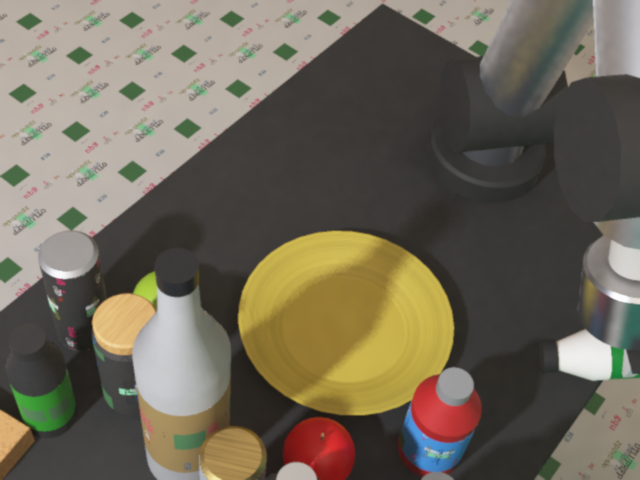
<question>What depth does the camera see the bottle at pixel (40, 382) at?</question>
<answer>81.7 cm</answer>
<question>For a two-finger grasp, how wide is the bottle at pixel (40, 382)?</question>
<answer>4.9 cm</answer>
